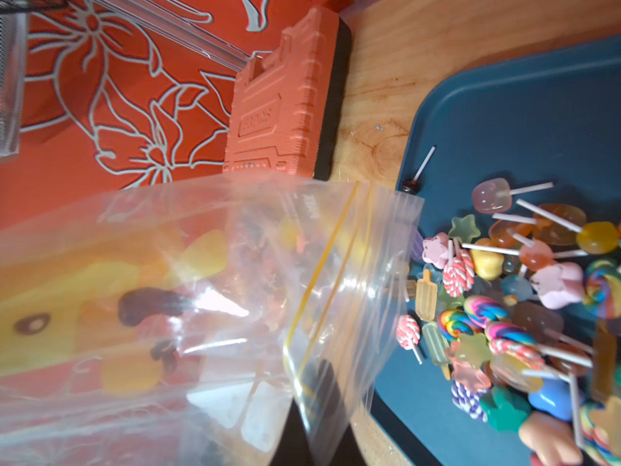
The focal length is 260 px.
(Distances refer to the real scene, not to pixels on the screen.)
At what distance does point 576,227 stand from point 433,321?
10.2 centimetres

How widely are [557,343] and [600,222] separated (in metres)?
0.061

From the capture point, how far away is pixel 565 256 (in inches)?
5.56

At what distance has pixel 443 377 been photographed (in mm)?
191

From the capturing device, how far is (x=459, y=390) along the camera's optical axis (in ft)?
0.578

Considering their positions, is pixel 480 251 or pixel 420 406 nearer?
pixel 480 251

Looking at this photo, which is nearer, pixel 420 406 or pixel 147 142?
pixel 420 406

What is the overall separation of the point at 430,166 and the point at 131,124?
597 millimetres

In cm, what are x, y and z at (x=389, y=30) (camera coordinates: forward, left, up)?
(26.9, -8.4, 19.9)

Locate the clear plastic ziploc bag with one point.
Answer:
(195,306)

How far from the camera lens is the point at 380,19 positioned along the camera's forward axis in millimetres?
281

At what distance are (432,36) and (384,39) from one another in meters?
0.064

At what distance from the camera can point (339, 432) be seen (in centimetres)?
6.5

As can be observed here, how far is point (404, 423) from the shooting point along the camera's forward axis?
0.703 ft

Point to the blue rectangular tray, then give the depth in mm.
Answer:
(557,104), 151 mm

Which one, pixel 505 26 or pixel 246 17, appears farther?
pixel 246 17

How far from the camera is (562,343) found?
0.440 feet

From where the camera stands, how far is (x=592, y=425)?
4.64 inches

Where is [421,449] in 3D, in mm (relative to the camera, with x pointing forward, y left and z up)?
(199, -85, -152)
